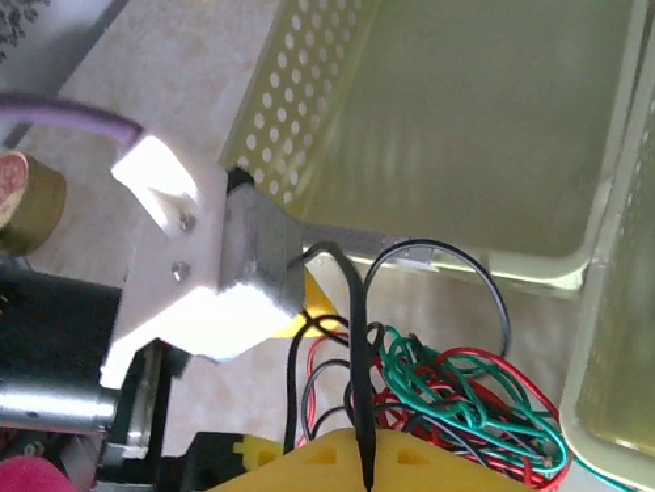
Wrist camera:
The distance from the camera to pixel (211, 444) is 17 cm.
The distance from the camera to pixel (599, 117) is 29 cm.
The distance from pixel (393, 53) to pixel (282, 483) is 36 cm.
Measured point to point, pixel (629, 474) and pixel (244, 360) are 25 cm apart.
